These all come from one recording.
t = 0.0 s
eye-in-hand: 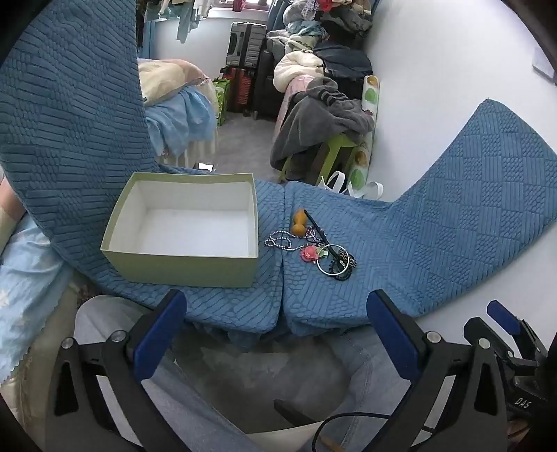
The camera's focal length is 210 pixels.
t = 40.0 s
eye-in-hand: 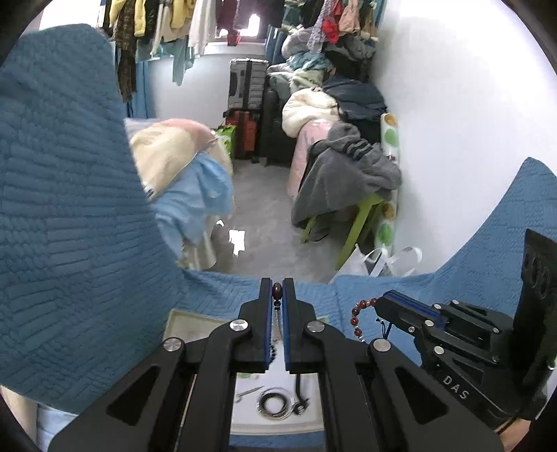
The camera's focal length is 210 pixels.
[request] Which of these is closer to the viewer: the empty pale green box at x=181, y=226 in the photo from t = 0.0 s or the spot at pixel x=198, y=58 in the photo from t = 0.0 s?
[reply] Of the empty pale green box at x=181, y=226 in the photo from t = 0.0 s and the spot at pixel x=198, y=58 in the photo from t = 0.0 s, the camera is closer to the empty pale green box at x=181, y=226 in the photo from t = 0.0 s.
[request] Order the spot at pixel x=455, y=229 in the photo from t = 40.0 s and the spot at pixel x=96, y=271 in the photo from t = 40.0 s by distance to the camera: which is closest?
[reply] Depth-wise, of the spot at pixel x=455, y=229 in the photo from t = 40.0 s and the spot at pixel x=96, y=271 in the photo from t = 40.0 s, the nearer is the spot at pixel x=96, y=271 in the photo from t = 40.0 s.
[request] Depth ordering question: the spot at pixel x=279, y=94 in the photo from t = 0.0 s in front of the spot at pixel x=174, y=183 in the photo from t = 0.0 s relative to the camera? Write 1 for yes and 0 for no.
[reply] 0
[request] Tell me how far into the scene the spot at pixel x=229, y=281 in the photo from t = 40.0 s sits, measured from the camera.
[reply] The z-distance from the camera to the spot at pixel x=229, y=281 in the photo from t = 40.0 s is 45.3 centimeters.
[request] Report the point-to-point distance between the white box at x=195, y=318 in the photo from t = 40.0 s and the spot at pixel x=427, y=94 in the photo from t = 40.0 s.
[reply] From the white box at x=195, y=318 in the photo from t = 40.0 s to the spot at pixel x=427, y=94 in the photo from t = 40.0 s it is 114.5 centimeters.
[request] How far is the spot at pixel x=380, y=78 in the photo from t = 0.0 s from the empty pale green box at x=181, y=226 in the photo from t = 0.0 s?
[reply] Measured in 3D, the distance from the spot at pixel x=380, y=78 in the photo from t = 0.0 s to the empty pale green box at x=181, y=226 in the photo from t = 0.0 s is 126.5 centimeters.
